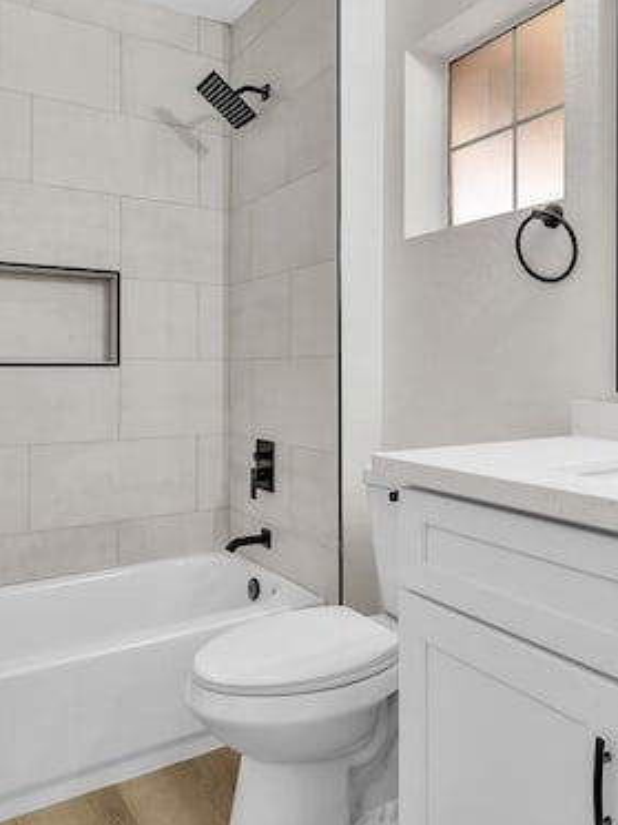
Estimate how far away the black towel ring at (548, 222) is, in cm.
165.8
